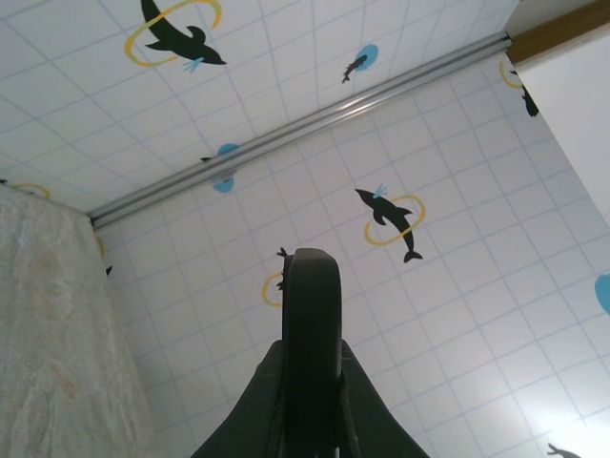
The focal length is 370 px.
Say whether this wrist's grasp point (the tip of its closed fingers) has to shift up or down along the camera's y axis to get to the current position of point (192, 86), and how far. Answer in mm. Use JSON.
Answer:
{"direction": "up", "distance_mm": 248}

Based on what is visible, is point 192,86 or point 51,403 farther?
point 192,86

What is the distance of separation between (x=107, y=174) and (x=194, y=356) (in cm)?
38.4

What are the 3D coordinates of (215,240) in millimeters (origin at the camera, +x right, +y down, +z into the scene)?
(-183, 21, 778)

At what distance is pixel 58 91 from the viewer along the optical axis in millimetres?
461

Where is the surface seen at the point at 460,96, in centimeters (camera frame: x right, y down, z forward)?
(33.6, -28.6, 79.4)

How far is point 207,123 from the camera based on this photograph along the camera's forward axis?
658mm

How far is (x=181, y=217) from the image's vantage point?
0.791m

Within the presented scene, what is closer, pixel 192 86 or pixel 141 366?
pixel 192 86

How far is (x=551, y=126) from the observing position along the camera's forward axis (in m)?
1.222

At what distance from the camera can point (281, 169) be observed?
0.795m

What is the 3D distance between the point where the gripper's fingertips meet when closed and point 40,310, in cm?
55.7

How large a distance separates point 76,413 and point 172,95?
462mm

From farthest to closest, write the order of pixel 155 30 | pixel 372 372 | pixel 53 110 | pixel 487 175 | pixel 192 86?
1. pixel 487 175
2. pixel 372 372
3. pixel 192 86
4. pixel 53 110
5. pixel 155 30

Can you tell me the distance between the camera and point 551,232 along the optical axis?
2.417 ft

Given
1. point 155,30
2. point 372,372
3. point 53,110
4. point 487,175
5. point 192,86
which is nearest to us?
point 155,30

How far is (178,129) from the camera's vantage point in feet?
2.094

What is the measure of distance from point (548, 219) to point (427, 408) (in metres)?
0.441

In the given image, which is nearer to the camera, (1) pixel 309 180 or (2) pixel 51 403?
(2) pixel 51 403

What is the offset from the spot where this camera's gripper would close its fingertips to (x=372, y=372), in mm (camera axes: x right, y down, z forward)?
(130, 238, 619)

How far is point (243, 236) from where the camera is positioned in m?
0.776

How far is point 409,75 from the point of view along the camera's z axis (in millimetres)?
781

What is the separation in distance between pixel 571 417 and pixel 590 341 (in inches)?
5.69

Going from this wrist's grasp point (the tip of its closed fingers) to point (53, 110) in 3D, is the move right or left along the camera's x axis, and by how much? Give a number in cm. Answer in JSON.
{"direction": "left", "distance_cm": 33.0}

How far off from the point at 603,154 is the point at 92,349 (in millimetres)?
1511

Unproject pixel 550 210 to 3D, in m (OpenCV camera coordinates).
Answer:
(0.495, -0.041, 0.744)
